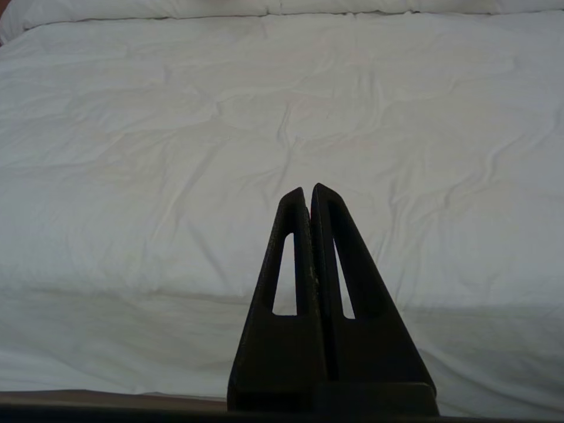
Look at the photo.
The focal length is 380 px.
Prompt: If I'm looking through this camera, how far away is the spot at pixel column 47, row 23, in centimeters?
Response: About 107.1 centimeters from the camera.

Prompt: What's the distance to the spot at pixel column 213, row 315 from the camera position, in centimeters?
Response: The spot at pixel column 213, row 315 sits about 46.1 centimeters away.

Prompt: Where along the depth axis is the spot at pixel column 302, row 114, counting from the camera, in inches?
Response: I'd estimate 26.9 inches.

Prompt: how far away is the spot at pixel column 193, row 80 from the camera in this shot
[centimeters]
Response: Approximately 79.6 centimeters.

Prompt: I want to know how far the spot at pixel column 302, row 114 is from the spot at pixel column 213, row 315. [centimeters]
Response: It comes to 39.1 centimeters.

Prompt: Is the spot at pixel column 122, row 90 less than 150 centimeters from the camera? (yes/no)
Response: Yes.

